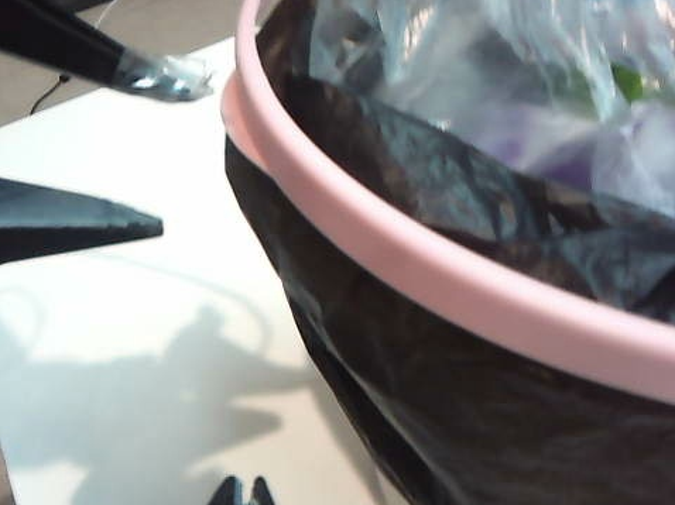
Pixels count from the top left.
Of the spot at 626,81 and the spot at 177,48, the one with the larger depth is the spot at 177,48.
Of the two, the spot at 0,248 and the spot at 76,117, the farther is the spot at 76,117.
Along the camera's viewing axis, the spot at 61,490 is 386mm out.
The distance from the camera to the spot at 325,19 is 165mm.
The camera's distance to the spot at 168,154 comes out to 611mm.
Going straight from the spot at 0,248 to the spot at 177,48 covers 2293mm.
